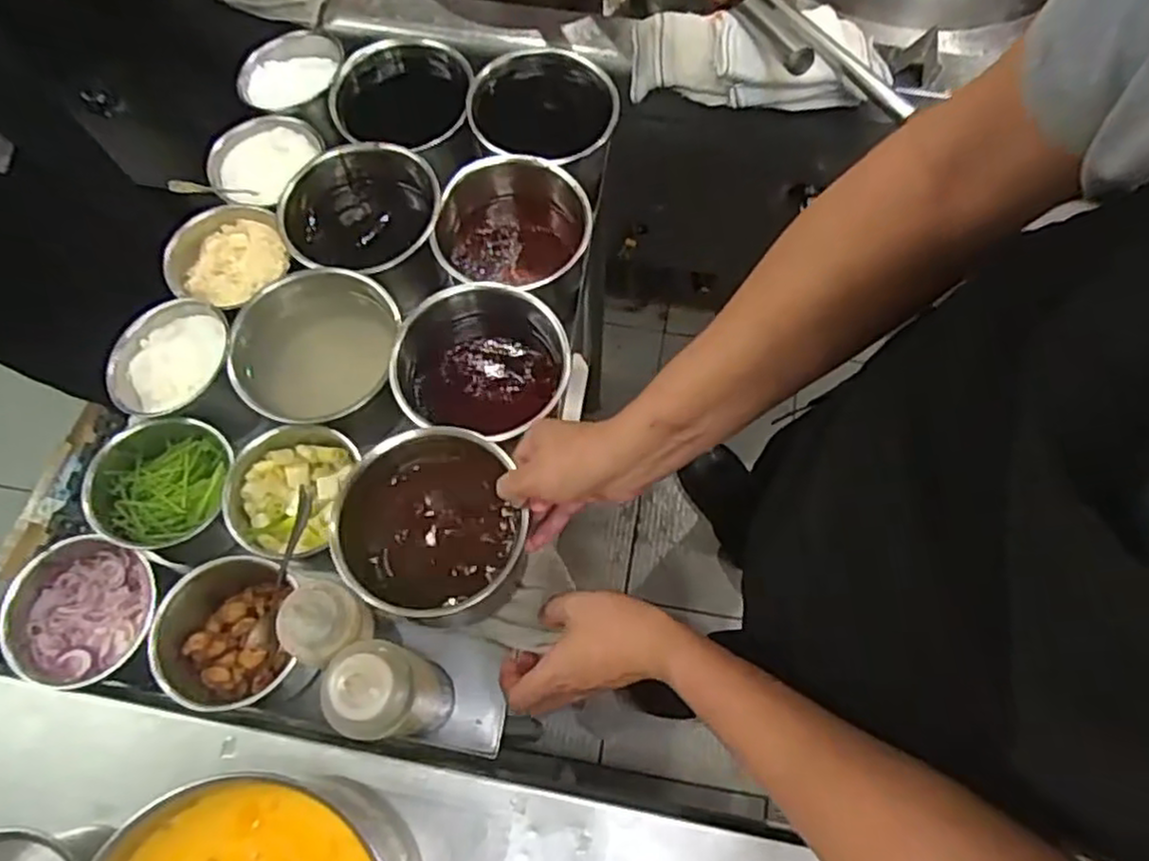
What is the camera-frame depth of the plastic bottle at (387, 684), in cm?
54.7
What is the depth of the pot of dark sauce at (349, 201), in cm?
75.8
